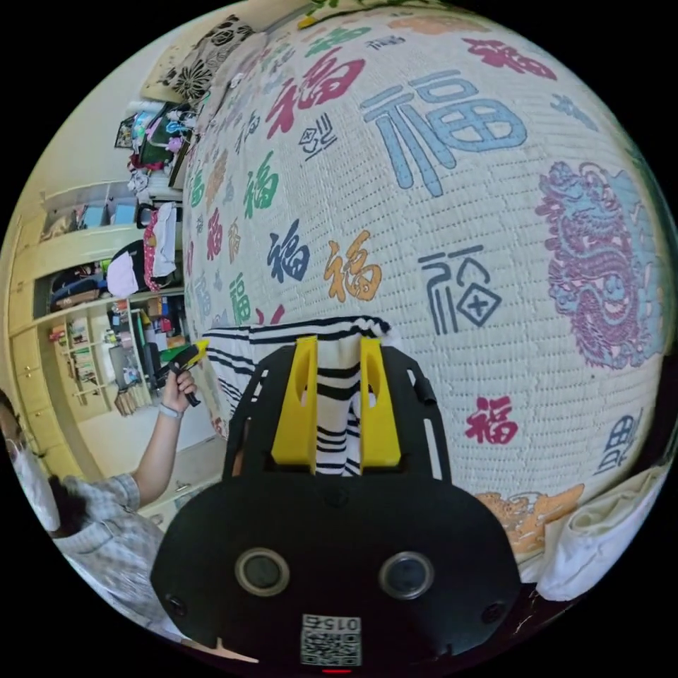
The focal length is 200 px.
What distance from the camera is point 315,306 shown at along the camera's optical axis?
0.585ft

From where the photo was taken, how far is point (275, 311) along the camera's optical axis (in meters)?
0.22

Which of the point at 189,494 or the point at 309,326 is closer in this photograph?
the point at 309,326

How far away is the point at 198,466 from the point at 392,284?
7.565ft

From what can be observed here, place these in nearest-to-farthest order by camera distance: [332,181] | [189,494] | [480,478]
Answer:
[480,478], [332,181], [189,494]

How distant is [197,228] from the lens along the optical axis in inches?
15.21

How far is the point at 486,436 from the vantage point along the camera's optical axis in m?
0.11

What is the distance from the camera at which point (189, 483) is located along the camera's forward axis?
1.18 m

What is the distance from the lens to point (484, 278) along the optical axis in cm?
9.3

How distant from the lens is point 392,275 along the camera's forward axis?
0.13 meters

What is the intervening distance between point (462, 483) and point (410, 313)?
14.7 cm

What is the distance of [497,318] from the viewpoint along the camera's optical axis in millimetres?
94

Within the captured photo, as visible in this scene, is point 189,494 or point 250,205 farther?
point 189,494

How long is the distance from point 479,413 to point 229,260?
37.1 cm

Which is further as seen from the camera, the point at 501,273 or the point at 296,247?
the point at 296,247

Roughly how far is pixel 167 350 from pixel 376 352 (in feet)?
6.89

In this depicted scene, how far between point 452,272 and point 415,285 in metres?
0.03

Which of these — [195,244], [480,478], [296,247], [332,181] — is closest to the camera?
[480,478]

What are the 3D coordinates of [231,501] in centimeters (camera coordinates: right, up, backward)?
(-3.0, -4.4, -4.0)

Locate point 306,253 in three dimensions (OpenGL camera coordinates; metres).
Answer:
(-0.031, 0.081, -0.170)

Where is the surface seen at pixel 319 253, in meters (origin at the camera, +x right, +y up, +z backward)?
(-0.018, 0.077, -0.162)

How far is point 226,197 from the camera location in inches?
10.24

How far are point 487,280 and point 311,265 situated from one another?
0.455ft
